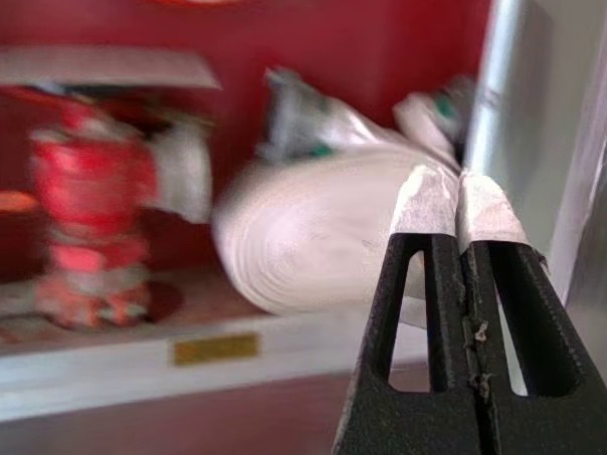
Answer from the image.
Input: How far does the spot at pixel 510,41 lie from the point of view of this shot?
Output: 646 mm
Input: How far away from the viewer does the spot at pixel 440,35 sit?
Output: 783 mm
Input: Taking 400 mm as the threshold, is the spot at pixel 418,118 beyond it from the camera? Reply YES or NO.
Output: YES
